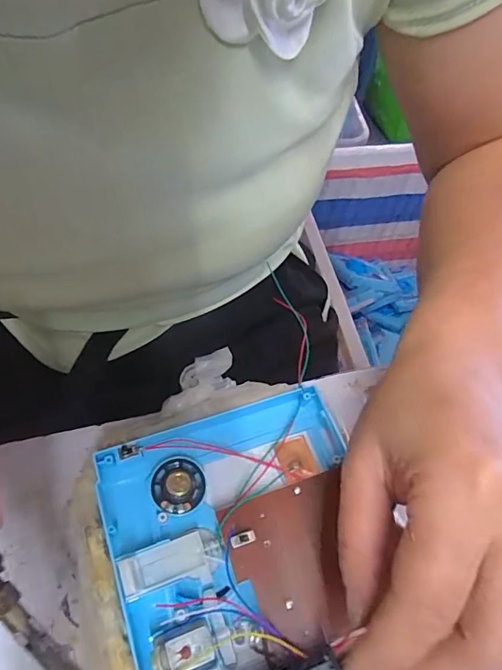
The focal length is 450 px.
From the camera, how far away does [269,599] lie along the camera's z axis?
0.690ft

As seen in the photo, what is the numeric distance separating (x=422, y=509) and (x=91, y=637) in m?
0.16

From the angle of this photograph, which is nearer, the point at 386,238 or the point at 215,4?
the point at 215,4

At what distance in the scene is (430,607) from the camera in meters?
0.13

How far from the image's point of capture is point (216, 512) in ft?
0.77

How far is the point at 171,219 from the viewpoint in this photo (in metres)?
0.23

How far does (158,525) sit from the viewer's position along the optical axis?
227 millimetres

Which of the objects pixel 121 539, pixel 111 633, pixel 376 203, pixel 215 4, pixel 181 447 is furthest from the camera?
pixel 376 203

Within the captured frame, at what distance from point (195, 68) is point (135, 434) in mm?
178

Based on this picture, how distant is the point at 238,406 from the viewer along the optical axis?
10.54 inches

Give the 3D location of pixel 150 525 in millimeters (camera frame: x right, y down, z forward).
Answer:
(-52, 99, 227)

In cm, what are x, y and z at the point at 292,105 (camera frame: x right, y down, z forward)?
(1.9, -10.4, 21.2)

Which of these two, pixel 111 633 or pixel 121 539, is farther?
pixel 121 539

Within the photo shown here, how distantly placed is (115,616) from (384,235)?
1058mm

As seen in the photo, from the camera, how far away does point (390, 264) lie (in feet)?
4.01

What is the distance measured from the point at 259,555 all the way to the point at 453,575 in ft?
0.36

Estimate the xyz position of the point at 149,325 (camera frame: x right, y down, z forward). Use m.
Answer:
(-0.080, -0.007, 0.353)

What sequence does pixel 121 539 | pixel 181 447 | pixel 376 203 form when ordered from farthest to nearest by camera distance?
1. pixel 376 203
2. pixel 181 447
3. pixel 121 539

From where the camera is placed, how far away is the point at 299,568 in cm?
21.8

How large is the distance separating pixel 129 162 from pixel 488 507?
184 millimetres

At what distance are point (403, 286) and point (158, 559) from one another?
1.01 meters

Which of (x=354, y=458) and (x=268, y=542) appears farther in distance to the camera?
(x=268, y=542)

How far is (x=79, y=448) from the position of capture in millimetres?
276
